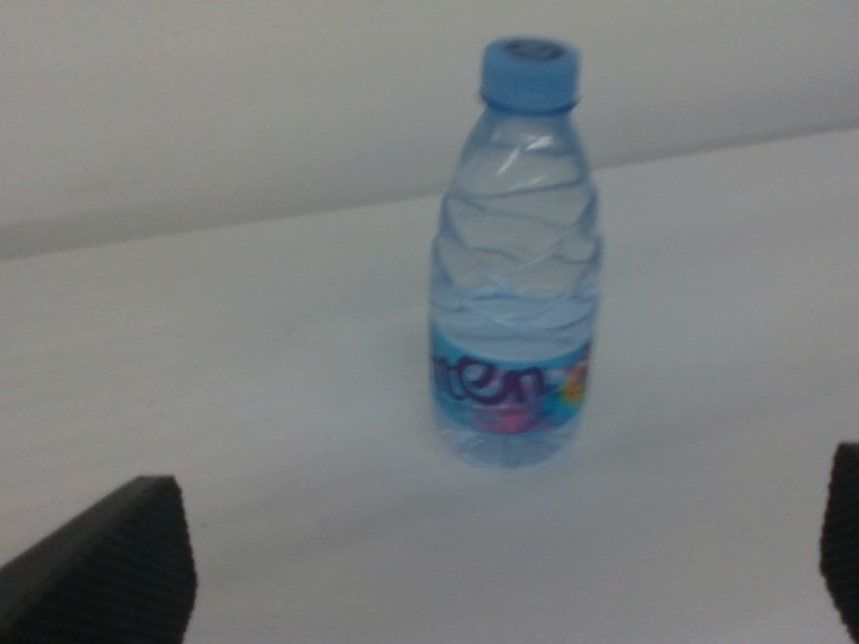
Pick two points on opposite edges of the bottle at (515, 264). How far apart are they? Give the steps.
Real size: about 16.2 cm
Edge pixels: (502, 465), (531, 37)
Size in the image = sqrt((531 - 502)^2 + (465 - 37)^2) = 429 px
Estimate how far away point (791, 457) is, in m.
0.356
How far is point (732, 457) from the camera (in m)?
0.356
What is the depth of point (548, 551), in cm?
31.5
